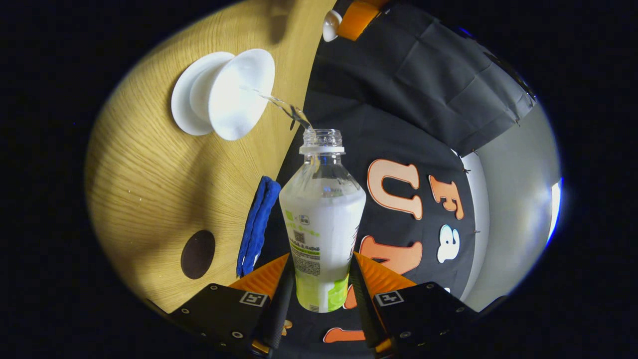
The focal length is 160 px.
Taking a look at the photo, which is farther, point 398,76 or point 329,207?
point 398,76

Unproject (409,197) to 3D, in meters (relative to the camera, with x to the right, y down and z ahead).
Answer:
(0.433, 0.075, 0.681)

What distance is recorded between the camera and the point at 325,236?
0.090 m

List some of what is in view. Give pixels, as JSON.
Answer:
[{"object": "teacup", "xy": [234, 94]}, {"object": "water bottle", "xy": [321, 224]}]

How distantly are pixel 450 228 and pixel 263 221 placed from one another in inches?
38.41

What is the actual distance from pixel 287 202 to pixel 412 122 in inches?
43.24

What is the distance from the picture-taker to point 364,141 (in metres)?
0.767

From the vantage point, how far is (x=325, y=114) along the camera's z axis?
785mm

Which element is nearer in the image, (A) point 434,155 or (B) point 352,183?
(B) point 352,183

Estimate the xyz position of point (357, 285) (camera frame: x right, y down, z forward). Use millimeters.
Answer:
(27, 83, 90)

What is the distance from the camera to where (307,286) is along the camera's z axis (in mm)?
111

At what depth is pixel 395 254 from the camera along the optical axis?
0.545 m

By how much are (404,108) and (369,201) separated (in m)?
0.686

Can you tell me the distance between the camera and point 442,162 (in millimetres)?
869

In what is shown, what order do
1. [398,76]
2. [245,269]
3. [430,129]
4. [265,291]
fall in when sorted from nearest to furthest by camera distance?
[265,291], [245,269], [398,76], [430,129]

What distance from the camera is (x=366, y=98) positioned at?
0.766 metres

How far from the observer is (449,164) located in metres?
0.888

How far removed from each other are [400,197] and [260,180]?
23.55 inches
